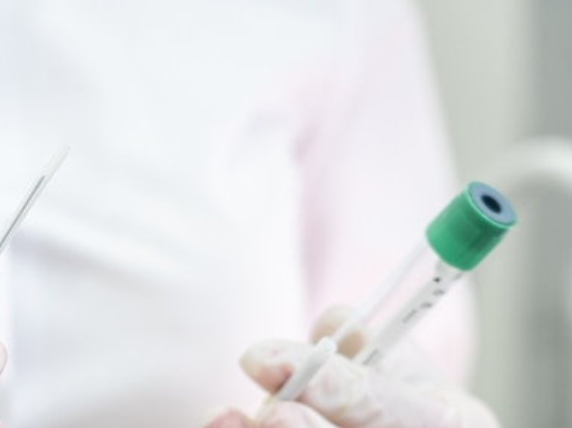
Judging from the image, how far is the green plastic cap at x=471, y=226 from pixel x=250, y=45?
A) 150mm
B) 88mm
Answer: A) 150mm
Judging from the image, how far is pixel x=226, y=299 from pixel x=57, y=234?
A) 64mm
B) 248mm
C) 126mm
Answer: A) 64mm
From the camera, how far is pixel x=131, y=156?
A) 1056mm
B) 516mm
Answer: B) 516mm
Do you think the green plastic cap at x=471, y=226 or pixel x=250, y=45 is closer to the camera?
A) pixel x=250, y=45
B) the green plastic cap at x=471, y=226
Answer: B) the green plastic cap at x=471, y=226
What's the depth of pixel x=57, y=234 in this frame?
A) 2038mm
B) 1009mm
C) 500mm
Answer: C) 500mm
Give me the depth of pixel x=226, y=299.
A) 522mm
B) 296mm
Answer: A) 522mm
